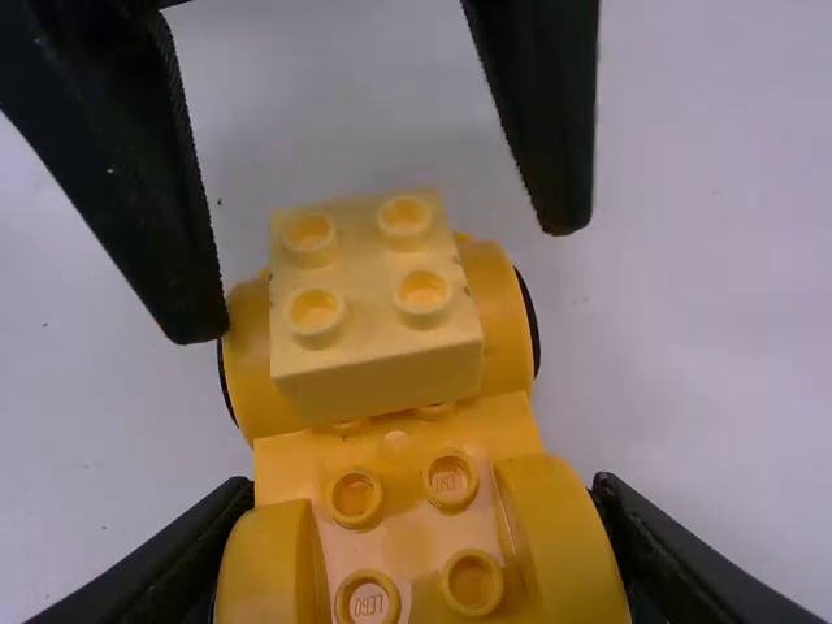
the pale yellow four-stud brick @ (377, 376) lateral position vs fingertips (cm; count left as positive) ... +0.7
vertical TCP jog to the pale yellow four-stud brick in wrist frame (cm; use signs: + is down) ... -3.0
